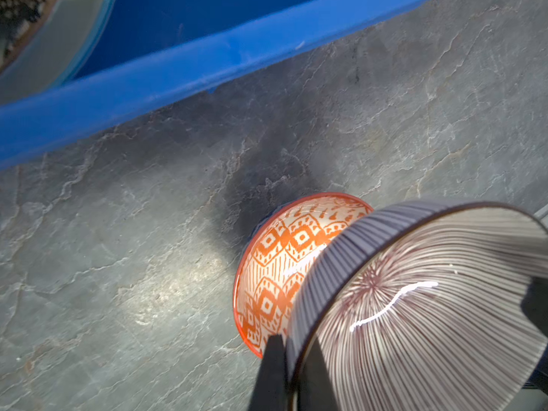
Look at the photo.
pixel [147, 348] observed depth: 20.0 cm
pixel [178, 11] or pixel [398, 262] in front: pixel [398, 262]
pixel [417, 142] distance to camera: 24.1 cm
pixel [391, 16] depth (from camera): 10.6 cm
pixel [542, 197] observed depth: 33.7 cm
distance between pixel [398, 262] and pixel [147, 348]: 19.1 cm
